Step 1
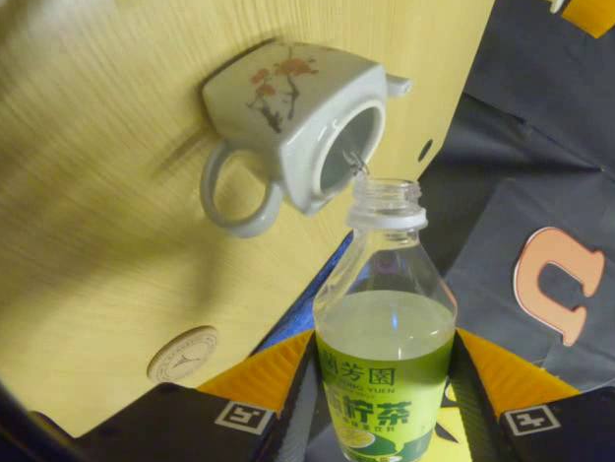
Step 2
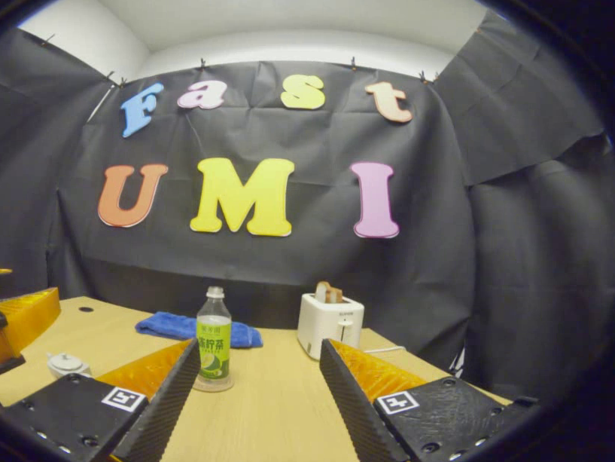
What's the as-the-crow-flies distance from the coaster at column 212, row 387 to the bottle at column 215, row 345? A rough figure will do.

Roughly 10cm.

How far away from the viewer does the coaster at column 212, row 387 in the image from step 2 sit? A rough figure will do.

I'd say 32cm.

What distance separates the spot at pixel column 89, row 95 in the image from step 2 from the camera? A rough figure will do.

About 80cm.

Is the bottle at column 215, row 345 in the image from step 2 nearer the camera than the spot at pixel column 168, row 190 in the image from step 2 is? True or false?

True

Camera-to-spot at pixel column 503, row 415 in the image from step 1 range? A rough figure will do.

I'd say 6cm.

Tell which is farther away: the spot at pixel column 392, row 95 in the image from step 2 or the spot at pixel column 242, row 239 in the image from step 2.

Probably the spot at pixel column 392, row 95 in the image from step 2.

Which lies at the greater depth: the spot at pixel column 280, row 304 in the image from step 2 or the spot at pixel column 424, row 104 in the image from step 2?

That would be the spot at pixel column 424, row 104 in the image from step 2.

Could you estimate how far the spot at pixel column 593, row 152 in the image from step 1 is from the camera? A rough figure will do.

That's 62cm.

